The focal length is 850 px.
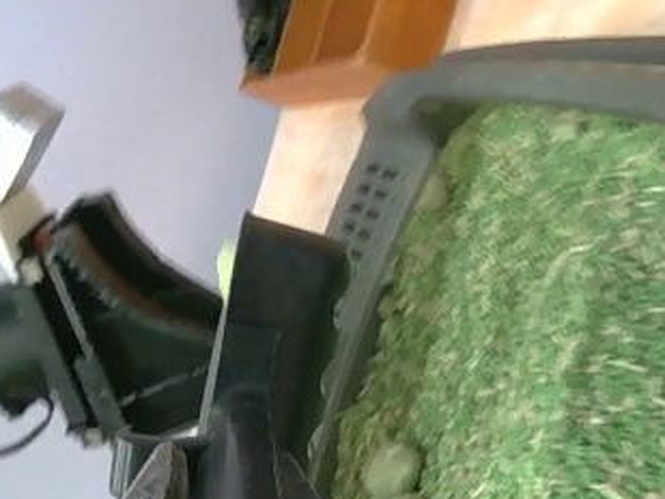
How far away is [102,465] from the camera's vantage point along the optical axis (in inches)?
32.23

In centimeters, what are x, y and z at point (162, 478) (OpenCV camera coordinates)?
(-2.5, 3.4, 12.1)

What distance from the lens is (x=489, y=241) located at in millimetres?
392

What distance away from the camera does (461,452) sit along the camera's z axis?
38.3 centimetres

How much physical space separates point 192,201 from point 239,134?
0.265 feet

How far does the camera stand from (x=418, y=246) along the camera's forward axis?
0.410 meters

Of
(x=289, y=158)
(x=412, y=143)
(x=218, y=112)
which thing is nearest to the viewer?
(x=412, y=143)

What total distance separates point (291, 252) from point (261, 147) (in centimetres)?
67.8

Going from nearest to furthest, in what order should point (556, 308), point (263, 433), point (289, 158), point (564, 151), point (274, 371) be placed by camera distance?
point (263, 433) → point (274, 371) → point (556, 308) → point (564, 151) → point (289, 158)

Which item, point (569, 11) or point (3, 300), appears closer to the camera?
point (3, 300)

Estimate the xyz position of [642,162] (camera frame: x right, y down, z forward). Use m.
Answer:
(0.105, -0.029, 0.304)

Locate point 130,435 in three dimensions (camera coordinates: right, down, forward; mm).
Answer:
(-87, 80, 352)

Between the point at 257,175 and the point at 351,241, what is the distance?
1.521 ft

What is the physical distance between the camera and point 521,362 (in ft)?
1.123

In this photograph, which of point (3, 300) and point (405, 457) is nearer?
point (3, 300)

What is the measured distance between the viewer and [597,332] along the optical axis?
27.2 cm

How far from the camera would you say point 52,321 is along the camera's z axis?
34.8 centimetres

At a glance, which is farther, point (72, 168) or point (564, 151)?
point (72, 168)

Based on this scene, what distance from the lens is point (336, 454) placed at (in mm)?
447

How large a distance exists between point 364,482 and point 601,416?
0.597 ft

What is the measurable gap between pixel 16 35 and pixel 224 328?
67.2 cm

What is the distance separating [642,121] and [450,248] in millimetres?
193

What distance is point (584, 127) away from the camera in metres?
0.339
